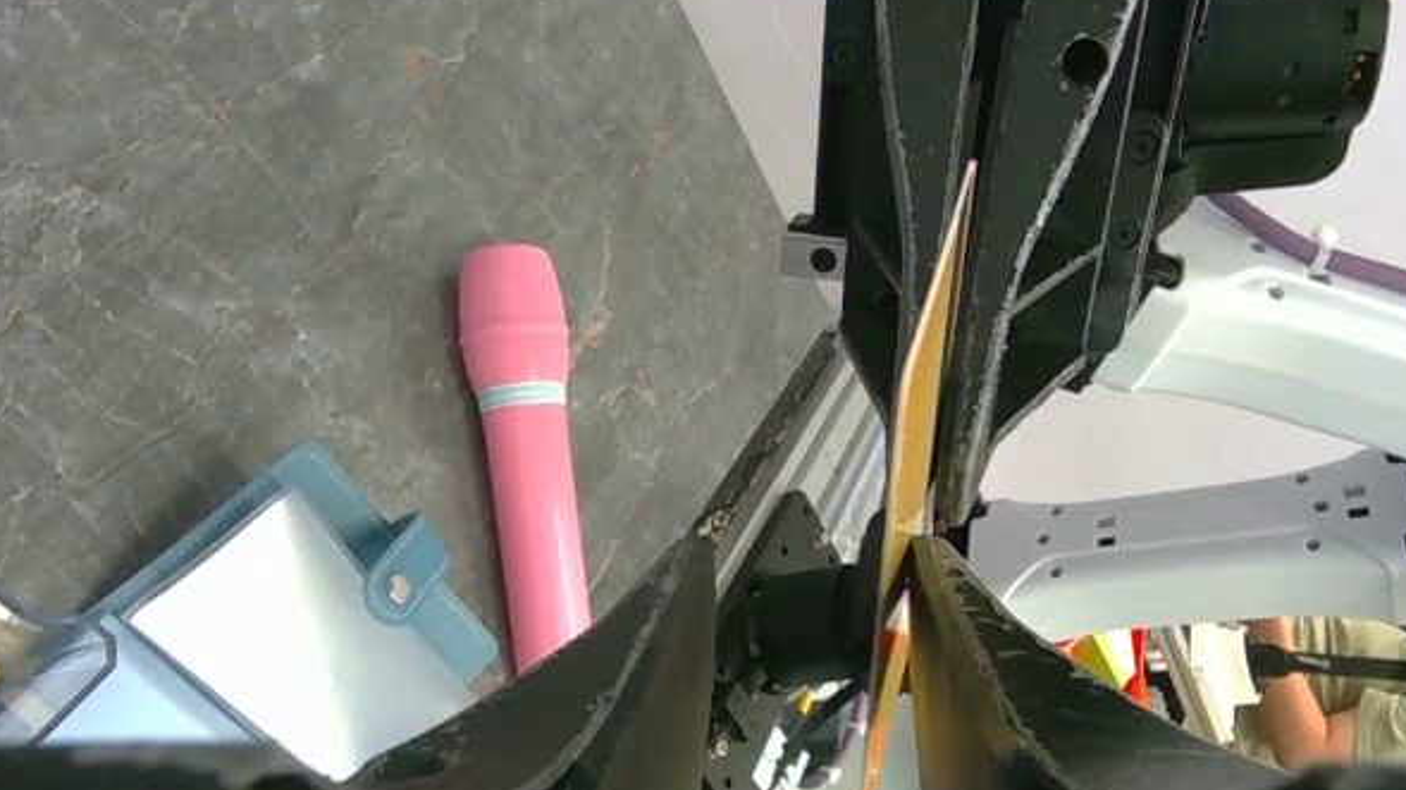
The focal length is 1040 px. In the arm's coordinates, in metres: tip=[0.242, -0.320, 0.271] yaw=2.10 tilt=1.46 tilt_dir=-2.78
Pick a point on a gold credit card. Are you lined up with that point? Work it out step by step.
Gold credit card: pixel (922, 414)
Spot straight below the gripper: (6, 751)
Error right in the picture ~ 0.006 m
Error up in the picture ~ 0.021 m
Picture right, in the arm's axes = (cos(yaw), sin(yaw)) = (cos(2.10), sin(2.10)) = (-0.505, 0.863)
Picture up, in the arm's axes = (-sin(yaw), cos(yaw)) = (-0.863, -0.505)
Move = error right * picture right + error up * picture up = 0.006 * (-0.505, 0.863) + 0.021 * (-0.863, -0.505) = (-0.021, -0.005) m
New position = tip + move = (0.242, -0.320) + (-0.021, -0.005) = (0.221, -0.325) m
Distance to move = sqrt((-0.021)**2 + (-0.005)**2) = 0.022 m
Lined up (within 0.02 m)? 0.022 >= 0.02, so no
